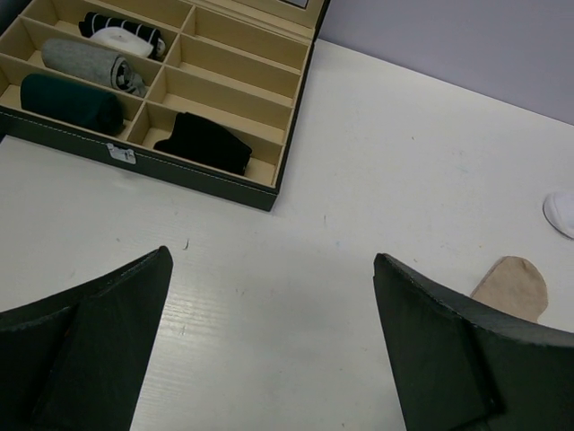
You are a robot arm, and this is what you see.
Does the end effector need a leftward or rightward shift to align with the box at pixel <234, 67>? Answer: Left
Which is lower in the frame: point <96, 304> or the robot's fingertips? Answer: Point <96, 304>
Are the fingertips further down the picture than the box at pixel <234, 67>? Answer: Yes
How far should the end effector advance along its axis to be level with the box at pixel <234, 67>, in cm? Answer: ~37 cm
